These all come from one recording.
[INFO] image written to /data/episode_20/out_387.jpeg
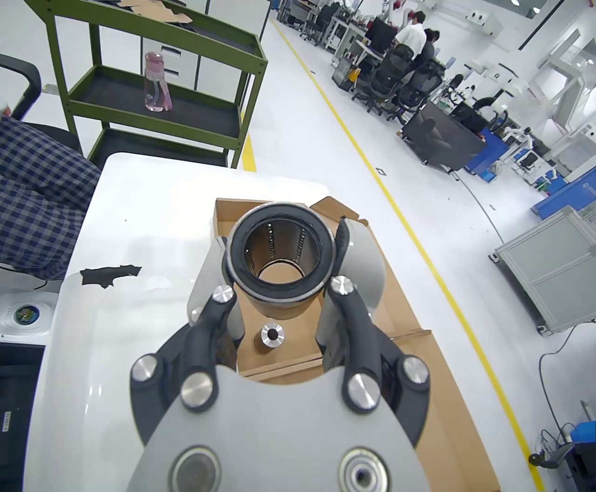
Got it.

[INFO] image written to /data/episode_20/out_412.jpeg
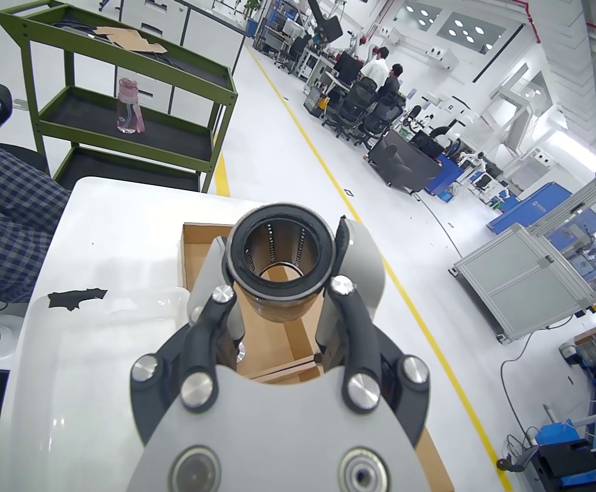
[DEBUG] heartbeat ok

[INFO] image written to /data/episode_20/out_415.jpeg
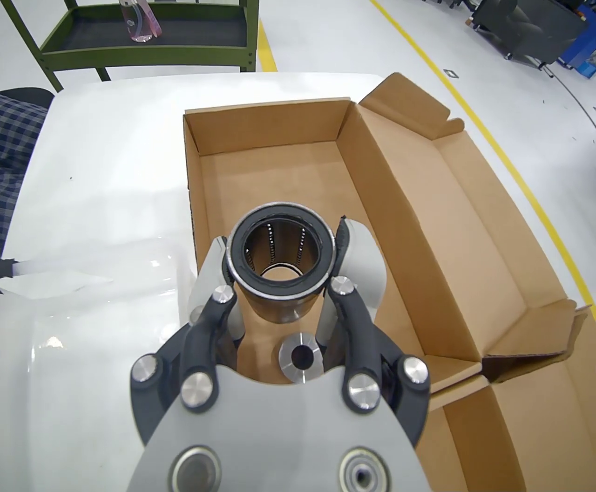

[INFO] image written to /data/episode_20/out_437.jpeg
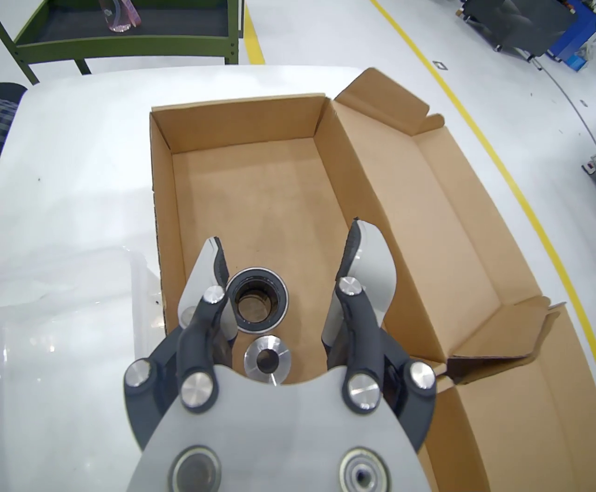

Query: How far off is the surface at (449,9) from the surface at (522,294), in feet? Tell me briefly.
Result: About 11.9 feet, straight-line.
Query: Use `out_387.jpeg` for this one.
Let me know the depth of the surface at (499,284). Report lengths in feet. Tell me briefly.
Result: It's 6.4 feet away.
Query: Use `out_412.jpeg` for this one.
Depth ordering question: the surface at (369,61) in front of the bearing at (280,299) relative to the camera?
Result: No
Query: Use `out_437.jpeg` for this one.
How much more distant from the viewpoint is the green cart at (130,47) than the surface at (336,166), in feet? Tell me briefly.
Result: 1.0 feet, approximately.
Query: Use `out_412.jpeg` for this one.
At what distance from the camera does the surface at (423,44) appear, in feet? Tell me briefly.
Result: About 15.5 feet from the camera.
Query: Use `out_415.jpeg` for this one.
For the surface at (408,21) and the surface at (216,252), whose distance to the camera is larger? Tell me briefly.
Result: Looks like the surface at (408,21).
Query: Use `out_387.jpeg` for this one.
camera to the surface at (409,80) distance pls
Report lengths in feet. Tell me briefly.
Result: The depth is 10.6 feet.
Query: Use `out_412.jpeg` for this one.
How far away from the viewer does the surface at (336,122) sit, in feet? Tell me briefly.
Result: 12.4 feet.
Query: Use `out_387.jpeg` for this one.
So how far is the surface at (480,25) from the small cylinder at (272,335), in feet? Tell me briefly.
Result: Roughly 21.8 feet in a straight line.
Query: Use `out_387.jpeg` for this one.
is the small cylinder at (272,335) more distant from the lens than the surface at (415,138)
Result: No
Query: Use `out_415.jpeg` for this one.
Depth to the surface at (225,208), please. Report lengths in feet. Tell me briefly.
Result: 0.9 feet or so.
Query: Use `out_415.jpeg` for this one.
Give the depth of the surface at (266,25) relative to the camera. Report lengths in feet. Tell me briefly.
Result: Close to 5.2 feet.
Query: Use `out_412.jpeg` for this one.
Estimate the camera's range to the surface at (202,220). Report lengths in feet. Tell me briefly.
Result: Estimated at 1.9 feet.
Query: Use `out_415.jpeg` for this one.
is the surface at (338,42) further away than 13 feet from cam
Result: No
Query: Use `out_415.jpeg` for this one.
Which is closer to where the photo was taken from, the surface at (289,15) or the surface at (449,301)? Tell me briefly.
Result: The surface at (449,301) is closer.
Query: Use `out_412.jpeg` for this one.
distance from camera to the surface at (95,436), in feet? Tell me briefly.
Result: Looks like 0.9 feet.
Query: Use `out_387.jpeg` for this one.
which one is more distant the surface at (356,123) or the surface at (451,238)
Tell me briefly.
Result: The surface at (356,123) is further.
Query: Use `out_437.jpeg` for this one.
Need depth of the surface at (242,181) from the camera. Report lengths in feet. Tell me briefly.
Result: I'd estimate 0.9 feet.
